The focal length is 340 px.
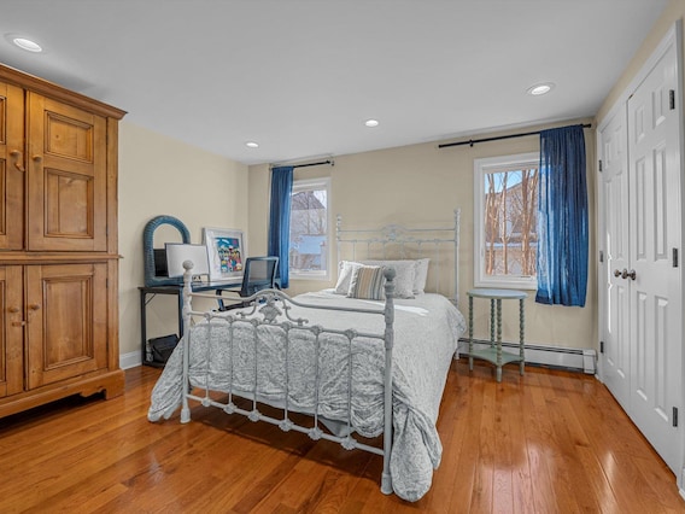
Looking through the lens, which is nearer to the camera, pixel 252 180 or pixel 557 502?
pixel 557 502

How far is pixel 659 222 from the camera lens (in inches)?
71.2

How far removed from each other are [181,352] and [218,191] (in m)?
2.66

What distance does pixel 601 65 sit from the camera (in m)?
2.25

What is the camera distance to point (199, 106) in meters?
3.02

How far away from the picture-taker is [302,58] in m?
2.25

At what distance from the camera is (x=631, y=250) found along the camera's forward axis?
219 cm

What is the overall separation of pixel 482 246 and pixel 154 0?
10.6 ft

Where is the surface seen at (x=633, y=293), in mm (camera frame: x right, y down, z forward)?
(1893, 238, 2148)

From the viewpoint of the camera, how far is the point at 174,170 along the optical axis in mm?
3869

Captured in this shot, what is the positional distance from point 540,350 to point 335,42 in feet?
10.4

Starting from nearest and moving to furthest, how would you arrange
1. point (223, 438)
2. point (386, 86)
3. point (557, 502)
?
point (557, 502) < point (223, 438) < point (386, 86)

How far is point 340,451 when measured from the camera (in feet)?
6.32

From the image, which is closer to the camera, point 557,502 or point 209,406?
point 557,502

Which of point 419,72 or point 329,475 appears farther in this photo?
point 419,72

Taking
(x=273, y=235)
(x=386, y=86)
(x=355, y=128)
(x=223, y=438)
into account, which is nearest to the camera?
(x=223, y=438)

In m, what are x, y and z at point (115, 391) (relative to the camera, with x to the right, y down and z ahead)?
(-1.74, 1.03, 2.72)

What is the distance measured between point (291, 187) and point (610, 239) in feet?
11.3

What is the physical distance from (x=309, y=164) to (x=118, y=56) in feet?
7.90

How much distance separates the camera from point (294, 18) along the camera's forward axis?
6.15ft

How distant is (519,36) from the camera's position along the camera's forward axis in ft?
6.47

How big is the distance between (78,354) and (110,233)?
90 centimetres

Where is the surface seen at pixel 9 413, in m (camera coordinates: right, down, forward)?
(-2.03, 0.95, 2.19)
